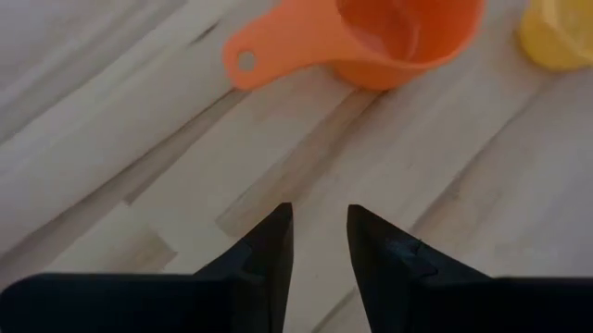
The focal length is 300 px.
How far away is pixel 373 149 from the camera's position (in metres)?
0.200

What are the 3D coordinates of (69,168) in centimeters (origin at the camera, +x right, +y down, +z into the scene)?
(-13.4, 0.0, 17.3)

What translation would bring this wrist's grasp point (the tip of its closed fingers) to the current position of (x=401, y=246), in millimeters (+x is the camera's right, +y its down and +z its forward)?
(15, 0, -36)

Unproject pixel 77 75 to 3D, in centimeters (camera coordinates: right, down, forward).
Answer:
(-13.1, -5.6, 17.6)

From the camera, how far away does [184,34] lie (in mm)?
186

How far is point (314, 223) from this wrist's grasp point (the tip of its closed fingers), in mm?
84

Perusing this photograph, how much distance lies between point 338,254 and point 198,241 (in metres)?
0.088

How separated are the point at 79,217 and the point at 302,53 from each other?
0.157 meters

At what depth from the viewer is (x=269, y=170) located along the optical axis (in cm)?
19.0

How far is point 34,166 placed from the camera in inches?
6.72

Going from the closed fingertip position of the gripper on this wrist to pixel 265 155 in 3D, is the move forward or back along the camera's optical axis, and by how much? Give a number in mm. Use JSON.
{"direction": "forward", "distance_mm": 80}

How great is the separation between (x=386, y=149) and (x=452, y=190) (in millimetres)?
55

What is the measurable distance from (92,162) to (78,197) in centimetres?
2.2

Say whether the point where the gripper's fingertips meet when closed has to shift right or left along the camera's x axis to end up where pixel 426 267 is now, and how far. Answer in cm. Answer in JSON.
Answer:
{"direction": "right", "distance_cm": 1.7}

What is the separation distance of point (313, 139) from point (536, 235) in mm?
177

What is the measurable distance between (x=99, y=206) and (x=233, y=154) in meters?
0.084

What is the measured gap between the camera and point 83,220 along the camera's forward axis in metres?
0.173

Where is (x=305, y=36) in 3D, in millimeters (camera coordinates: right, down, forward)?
(3, -66, 148)

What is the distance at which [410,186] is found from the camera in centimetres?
20.3

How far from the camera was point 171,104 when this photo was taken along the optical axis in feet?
0.601

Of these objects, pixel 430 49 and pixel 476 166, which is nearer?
pixel 430 49

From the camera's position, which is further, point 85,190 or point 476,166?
point 476,166

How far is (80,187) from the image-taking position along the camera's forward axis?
174mm

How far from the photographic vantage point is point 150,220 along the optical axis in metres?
0.178

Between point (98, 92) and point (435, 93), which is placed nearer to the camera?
point (98, 92)
